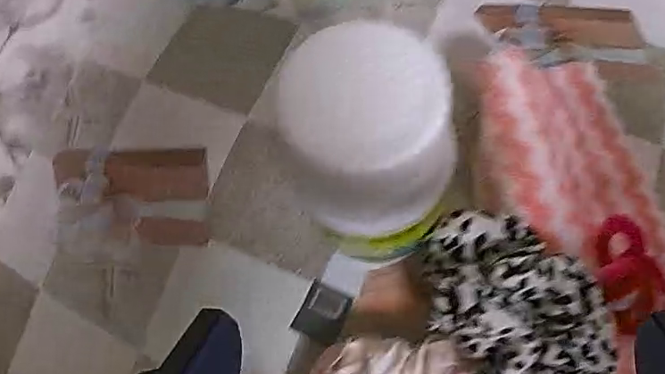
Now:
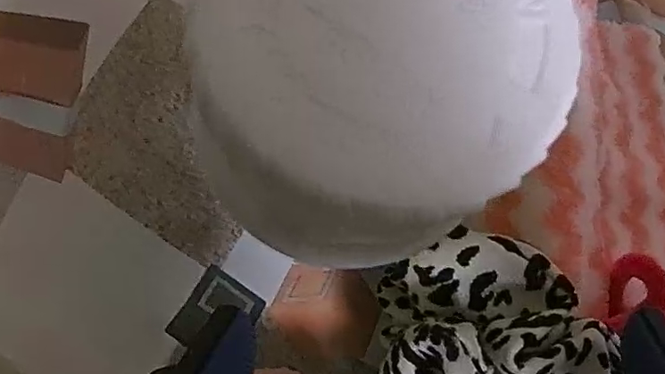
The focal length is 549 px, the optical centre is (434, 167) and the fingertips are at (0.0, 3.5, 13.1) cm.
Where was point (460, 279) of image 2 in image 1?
[465, 242]
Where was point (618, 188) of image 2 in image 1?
[583, 177]
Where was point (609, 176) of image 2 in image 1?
[572, 169]
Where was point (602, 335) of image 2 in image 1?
[562, 260]
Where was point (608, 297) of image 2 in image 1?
[596, 252]
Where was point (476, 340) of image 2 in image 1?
[477, 271]
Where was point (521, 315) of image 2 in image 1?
[505, 253]
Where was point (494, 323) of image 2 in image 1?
[489, 262]
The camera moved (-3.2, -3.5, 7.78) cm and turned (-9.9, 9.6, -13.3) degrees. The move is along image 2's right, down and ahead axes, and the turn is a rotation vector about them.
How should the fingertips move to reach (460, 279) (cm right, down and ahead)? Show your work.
Match in image 1: (465, 242)
Lens distortion: small
With the camera's turn undone = (465, 242) rotated by (9.9, -9.6, 13.3) degrees = (366, 142)
Parallax in y = 142 - 279 = -137 px
Pixels from centre = 142 - 167 = -25 px
Depth = (focal length × move down - pixels from centre × move ahead) / parallax = (549 × (-3.5) - (-25) × 7.78) / (-137) = (-1921.5 - (-194.5)) / (-137) = -1727 / (-137) = 12.6 cm
Right of the camera = (x - centre x) × depth / focal length = (460 - 434) × 12.6 / 549 = 0.6 cm
Down from the camera = (y - centre y) × depth / focal length = (279 - 167) × 12.6 / 549 = 2.6 cm
Offset = (right, down, depth) - fingertips = (0.6, 2.6, 12.6) - (0.0, 3.5, 13.1) = (0.6, -0.9, -0.5) cm
Is that point where the fingertips would close? yes
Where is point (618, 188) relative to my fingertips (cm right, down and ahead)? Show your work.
Match in image 1: (583, 177)
Lens distortion: small
With the camera's turn undone = (583, 177) rotated by (9.9, -9.6, 13.3) degrees = (494, 106)
Parallax in x = 494 - 618 = -124 px
Pixels from centre = 494 - 434 = 60 px
Depth = (focal length × move right - pixels from centre × move ahead) / parallax = (549 × (-3.2) - 60 × 7.78) / (-124) = (-1756.8 - 466.8) / (-124) = -2223.6 / (-124) = 17.9 cm
Right of the camera ≈ 6.3 cm
Down from the camera ≈ 0.7 cm
Offset = (right, down, depth) - fingertips = (6.3, 0.7, 17.9) - (0.0, 3.5, 13.1) = (6.3, -2.8, 4.8) cm
Is that point where the fingertips would close? no
